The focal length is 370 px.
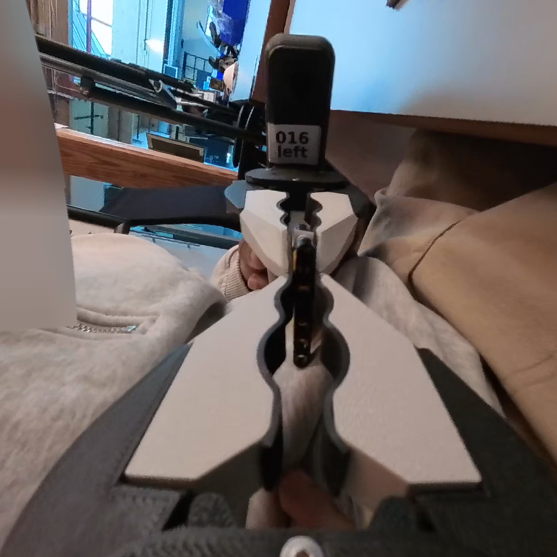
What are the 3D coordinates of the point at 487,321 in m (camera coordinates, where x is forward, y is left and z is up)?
(0.145, -0.088, -0.019)

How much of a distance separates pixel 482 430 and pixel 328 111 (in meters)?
0.245

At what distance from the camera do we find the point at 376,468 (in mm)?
62

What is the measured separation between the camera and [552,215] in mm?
143

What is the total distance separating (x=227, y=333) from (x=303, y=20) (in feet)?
1.871

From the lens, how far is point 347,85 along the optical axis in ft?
0.987

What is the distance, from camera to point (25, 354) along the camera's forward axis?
0.162 m

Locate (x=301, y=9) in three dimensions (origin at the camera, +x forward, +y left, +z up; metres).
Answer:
(0.559, -0.038, 0.382)

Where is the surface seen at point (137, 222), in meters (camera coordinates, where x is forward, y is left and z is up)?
(1.127, 0.407, 0.155)

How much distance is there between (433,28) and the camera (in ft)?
0.614

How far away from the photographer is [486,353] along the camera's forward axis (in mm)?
140

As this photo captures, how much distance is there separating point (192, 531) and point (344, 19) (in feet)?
1.318

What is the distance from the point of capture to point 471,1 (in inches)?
6.28

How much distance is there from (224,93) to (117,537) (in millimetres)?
4161

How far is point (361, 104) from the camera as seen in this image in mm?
264

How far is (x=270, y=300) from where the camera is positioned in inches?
4.44
